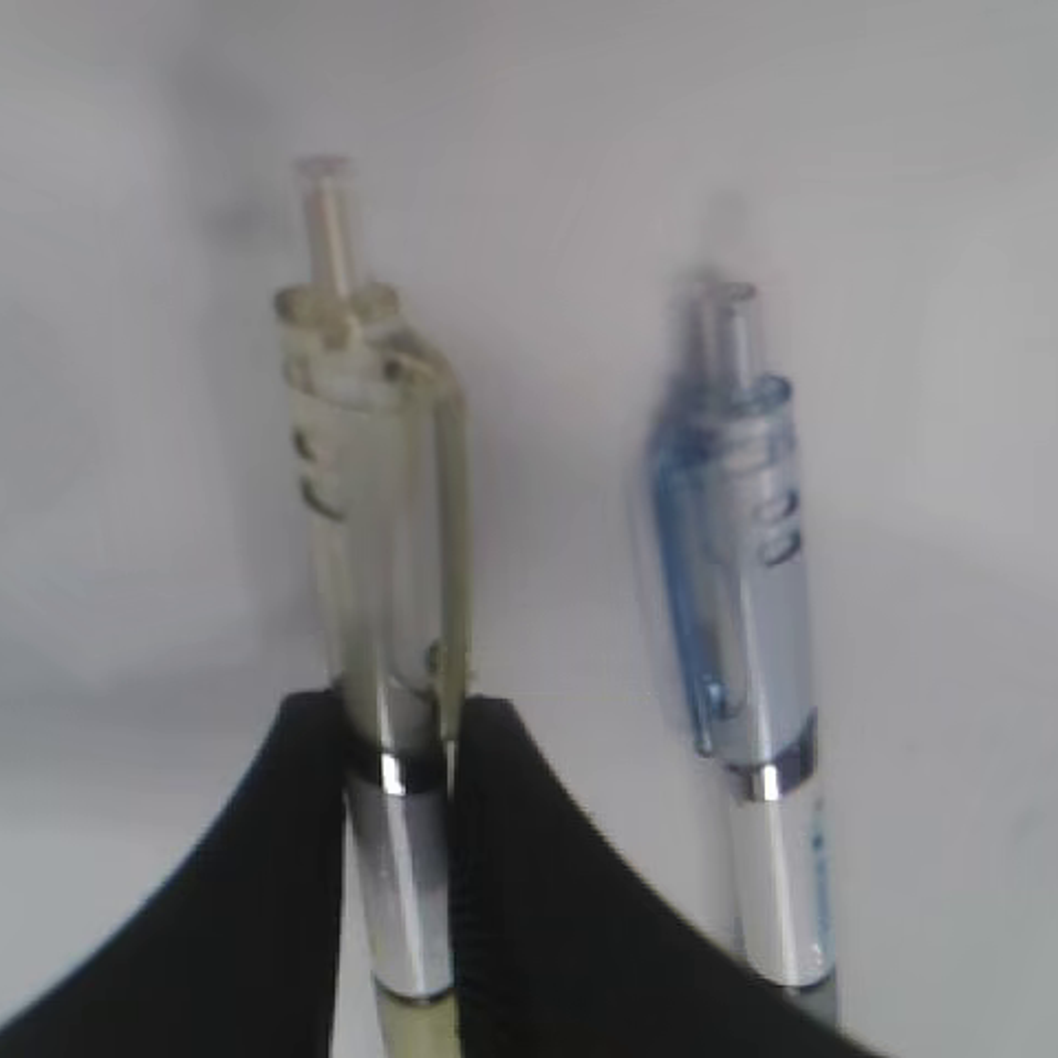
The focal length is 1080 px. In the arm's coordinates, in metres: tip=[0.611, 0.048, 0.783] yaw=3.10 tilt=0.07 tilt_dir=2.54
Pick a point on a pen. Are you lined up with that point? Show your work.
Pen: pixel (726, 446)
Where the gripper would land: (397, 778)
Error right in the image ≈ 0.037 m
Error up in the image ≈ 0.034 m
Image right, in the arm's axes = (cos(yaw), sin(yaw)) = (cos(3.10), sin(3.10)) = (-0.999, 0.042)
Image up, in the arm's axes = (-sin(yaw), cos(yaw)) = (-0.042, -0.999)
Move = error right × image right + error up × image up = 0.037 × (-0.999, 0.042) + 0.034 × (-0.042, -0.999) = (-0.038, -0.032) m
New position = tip + move = (0.611, 0.048) + (-0.038, -0.032) = (0.573, 0.016) m
Distance to move = √((-0.038)² + (-0.032)²) = 0.050 m
Lined up (within 0.02 m)? 0.050 ≥ 0.02, so no
